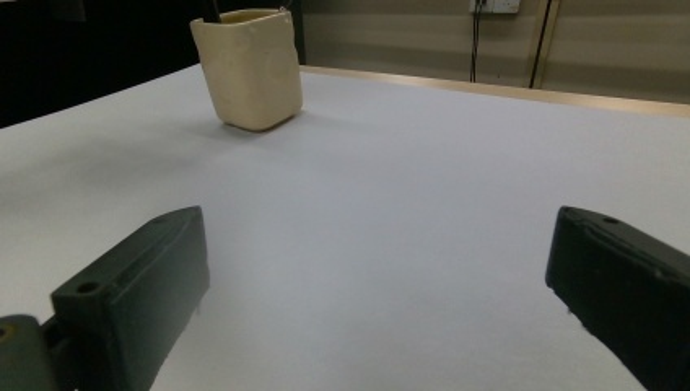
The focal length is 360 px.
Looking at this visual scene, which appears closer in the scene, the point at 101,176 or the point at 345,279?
the point at 345,279

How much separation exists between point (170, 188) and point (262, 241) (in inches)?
4.78

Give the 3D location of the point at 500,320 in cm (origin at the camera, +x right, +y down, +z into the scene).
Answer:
(7.7, 6.1, 17.3)

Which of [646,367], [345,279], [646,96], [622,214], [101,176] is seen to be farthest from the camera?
[646,96]

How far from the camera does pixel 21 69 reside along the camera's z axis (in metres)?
0.652

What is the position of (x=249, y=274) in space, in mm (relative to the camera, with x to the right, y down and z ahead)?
(-57, 48, 212)

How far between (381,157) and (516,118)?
15.4 cm

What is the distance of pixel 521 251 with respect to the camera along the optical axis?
0.208 meters

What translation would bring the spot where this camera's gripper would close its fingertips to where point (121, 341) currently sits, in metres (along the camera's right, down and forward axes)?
(-0.046, 0.018, -0.054)

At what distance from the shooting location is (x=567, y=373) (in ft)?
0.489

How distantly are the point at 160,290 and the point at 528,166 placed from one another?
11.15 inches

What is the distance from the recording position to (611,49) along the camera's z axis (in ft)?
3.925

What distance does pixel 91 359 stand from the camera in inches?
2.23

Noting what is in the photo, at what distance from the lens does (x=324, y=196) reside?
0.891 feet

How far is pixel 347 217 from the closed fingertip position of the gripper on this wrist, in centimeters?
13.6

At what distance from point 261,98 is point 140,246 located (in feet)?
1.020

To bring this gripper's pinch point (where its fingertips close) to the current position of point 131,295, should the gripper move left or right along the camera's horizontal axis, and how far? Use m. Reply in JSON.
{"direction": "left", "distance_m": 0.045}

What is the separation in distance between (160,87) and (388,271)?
525mm

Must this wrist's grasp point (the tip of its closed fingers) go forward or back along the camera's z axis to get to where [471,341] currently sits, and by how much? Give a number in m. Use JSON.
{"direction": "forward", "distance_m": 0.053}

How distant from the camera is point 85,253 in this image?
240 millimetres

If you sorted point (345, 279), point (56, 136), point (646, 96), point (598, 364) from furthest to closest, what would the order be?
point (646, 96) → point (56, 136) → point (345, 279) → point (598, 364)

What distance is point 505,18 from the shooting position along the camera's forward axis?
4.206 feet

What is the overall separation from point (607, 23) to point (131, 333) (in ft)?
5.085

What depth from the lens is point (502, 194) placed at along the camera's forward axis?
0.837 ft

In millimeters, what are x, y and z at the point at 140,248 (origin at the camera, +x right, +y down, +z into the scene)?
(-40, 10, 68)

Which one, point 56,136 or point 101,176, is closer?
point 101,176

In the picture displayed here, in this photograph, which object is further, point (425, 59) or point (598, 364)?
point (425, 59)
